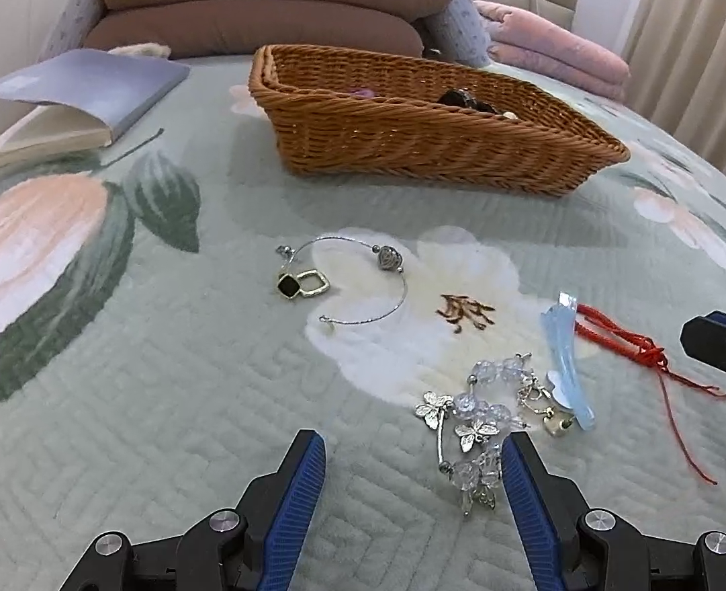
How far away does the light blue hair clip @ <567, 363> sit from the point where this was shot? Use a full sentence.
The distance between the lens and the light blue hair clip @ <567, 363> is 6.4 inches.

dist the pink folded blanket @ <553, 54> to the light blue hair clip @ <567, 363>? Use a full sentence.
distance from the pink folded blanket @ <553, 54> to the light blue hair clip @ <567, 363> is roughly 57.7 inches

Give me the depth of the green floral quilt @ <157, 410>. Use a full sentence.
From the lens, the green floral quilt @ <157, 410> is about 5.0 inches away.

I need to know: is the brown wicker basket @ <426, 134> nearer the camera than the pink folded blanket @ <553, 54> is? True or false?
True.

